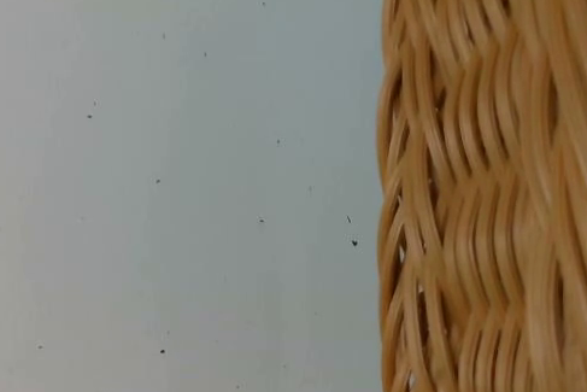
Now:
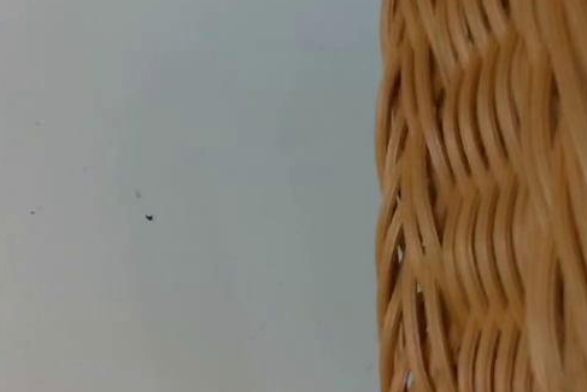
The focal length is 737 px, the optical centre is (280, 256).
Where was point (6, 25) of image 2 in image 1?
[264, 41]
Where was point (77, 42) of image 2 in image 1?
[319, 66]
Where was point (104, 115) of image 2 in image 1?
[331, 137]
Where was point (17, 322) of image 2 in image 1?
[241, 313]
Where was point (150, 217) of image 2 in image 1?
[356, 238]
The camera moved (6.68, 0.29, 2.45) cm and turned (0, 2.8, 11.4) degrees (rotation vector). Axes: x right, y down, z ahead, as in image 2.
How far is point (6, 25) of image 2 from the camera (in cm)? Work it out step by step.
Same point in image 1: (264, 41)
Lens distortion: small
Without the rotation = (264, 41) rotated by (0, -2.8, -11.4) degrees = (186, 51)
Parallax in x = 186 - 6 = 180 px
Pixels from centre = 186 - 280 = -94 px
Depth = (focal length × move right - pixels from centre × move ahead) / parallax = (737 × 6.68 - (-94) × 2.45) / 180 = (4923.16 - (-230.3)) / 180 = 5153.46 / 180 = 28.6 cm
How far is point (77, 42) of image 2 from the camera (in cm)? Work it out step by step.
Same point in image 1: (319, 66)
Lens distortion: small
Without the rotation = (319, 66) rotated by (0, -2.8, -11.4) degrees = (245, 66)
Parallax in x = 245 - 77 = 168 px
Pixels from centre = 245 - 280 = -35 px
Depth = (focal length × move right - pixels from centre × move ahead) / parallax = (737 × 6.68 - (-35) × 2.45) / 168 = (4923.16 - (-85.75)) / 168 = 5008.91 / 168 = 29.8 cm
